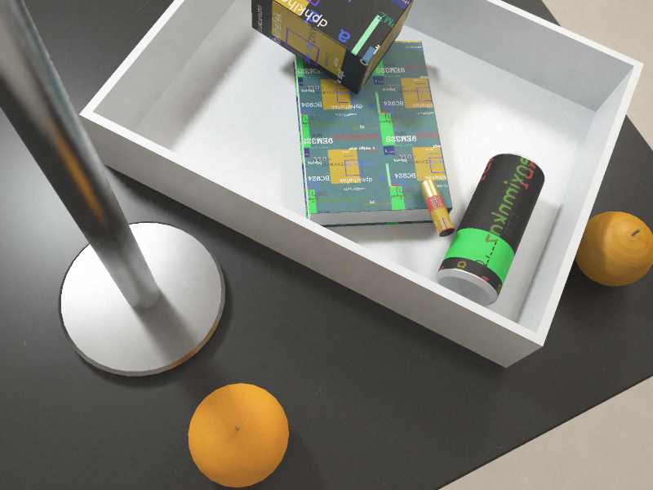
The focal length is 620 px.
Quick one: pixel <75, 207> nearer the lens than the can seen at <491, 228>?
Answer: yes
Work out which of pixel <202, 287> and pixel <131, 280> is closer to the camera.
Answer: pixel <131, 280>
In this photo, does pixel <157, 267> lie less than 200 millimetres from the point the shot was taken from?
Answer: no
distance camera the book seen at <370, 143>
In mm, please. No need to be exact. Spell it out.
Answer: five hundred fifty-eight millimetres
